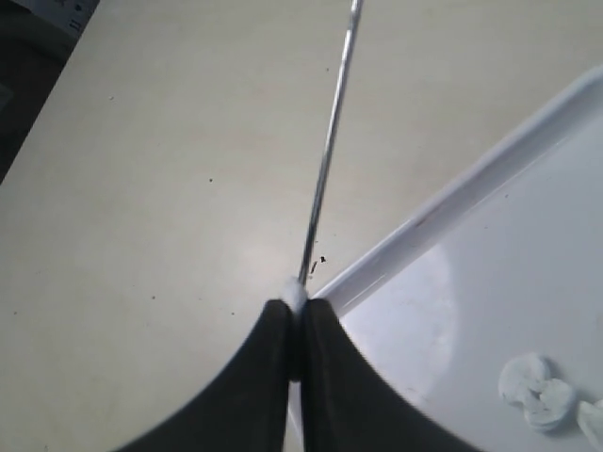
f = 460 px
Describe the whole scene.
A dark gripper at the bottom of the view holds a thin metal rod with a white end, pointing up and away over a pale beige surface scattered with small dark specks. To the right is a white tray with a few crumpled-looking white pieces in it. The upper left corner is dark.
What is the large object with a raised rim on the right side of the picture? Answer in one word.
Tray
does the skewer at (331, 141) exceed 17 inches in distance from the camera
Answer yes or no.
no
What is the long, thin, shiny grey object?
It is a slender metal rod that looks like a skewer.
